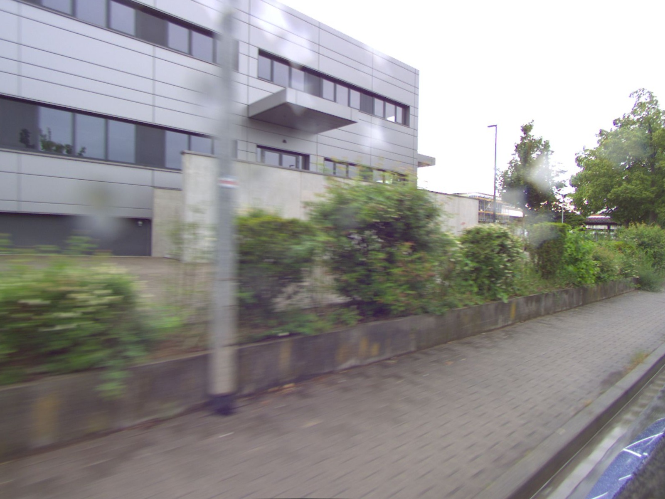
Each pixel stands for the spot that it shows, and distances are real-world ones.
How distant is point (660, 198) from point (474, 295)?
29857 mm

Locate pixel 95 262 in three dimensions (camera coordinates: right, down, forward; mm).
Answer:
(-1753, 91, 2947)

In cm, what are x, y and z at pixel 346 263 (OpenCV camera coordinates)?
(16, 16, 482)

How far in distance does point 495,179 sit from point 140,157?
13164 mm

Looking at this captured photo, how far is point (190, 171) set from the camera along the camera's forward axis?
12.6m

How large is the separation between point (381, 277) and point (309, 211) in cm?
106

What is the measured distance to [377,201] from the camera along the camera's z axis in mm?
4691

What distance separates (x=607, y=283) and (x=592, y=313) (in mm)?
3375

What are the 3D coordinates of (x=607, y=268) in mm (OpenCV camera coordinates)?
(7242, 477, 11430)

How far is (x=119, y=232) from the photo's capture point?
14.0 metres

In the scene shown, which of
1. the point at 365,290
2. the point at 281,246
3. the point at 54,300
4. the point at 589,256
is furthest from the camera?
the point at 589,256

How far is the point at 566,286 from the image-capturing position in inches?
367

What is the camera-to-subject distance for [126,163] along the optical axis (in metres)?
13.9

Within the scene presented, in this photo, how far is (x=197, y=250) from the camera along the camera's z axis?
3536mm

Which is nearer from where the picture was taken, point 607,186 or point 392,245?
point 392,245

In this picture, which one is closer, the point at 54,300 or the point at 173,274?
the point at 54,300

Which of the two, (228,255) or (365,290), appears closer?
(228,255)

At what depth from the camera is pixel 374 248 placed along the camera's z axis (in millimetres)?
4486

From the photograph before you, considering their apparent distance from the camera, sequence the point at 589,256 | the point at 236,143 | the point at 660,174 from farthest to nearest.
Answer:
1. the point at 660,174
2. the point at 589,256
3. the point at 236,143

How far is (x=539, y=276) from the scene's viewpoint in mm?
8745

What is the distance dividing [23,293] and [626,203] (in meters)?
39.0

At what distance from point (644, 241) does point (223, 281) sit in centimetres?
1810

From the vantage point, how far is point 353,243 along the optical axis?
194 inches
